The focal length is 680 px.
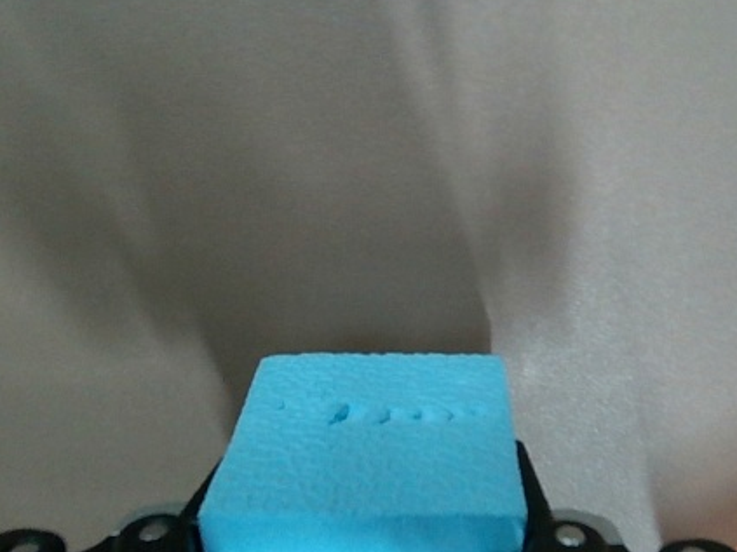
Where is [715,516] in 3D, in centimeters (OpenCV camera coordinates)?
(9.8, 6.8, 18.7)

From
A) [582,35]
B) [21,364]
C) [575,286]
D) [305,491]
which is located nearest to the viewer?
[305,491]

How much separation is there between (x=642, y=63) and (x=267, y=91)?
3.37 inches

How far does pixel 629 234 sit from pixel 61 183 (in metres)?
0.138

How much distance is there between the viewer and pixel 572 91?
14.9 centimetres

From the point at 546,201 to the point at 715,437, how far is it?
3.25 inches

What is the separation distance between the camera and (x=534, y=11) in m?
0.144

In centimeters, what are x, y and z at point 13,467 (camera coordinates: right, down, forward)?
(-9.8, 5.3, 19.8)

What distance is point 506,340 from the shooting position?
172 mm

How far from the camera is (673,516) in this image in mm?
187

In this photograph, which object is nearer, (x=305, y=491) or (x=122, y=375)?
(x=305, y=491)

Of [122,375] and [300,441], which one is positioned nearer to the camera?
[300,441]

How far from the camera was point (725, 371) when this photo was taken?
17.1cm

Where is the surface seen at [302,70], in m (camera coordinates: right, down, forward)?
(-0.015, -0.047, 0.153)

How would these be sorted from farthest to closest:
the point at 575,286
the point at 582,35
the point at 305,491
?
the point at 575,286
the point at 582,35
the point at 305,491

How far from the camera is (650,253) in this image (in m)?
0.161

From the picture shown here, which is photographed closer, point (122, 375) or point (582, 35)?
point (582, 35)

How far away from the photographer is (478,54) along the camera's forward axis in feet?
0.486

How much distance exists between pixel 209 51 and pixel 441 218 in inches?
2.59

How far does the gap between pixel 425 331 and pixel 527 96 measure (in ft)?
0.208

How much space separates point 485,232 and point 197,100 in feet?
0.244

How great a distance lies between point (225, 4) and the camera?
0.488 ft

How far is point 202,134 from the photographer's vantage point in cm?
16.0
